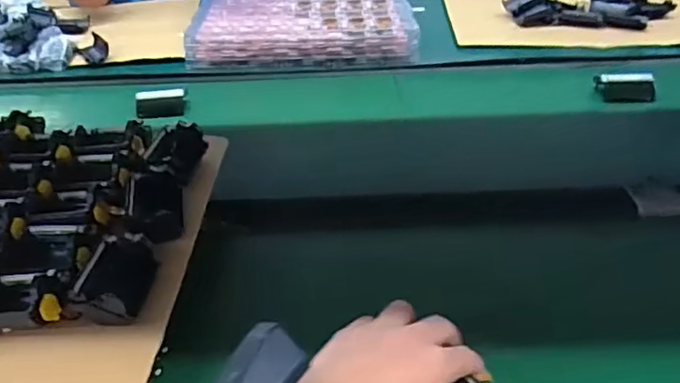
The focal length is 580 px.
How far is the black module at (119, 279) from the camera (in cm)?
47.9
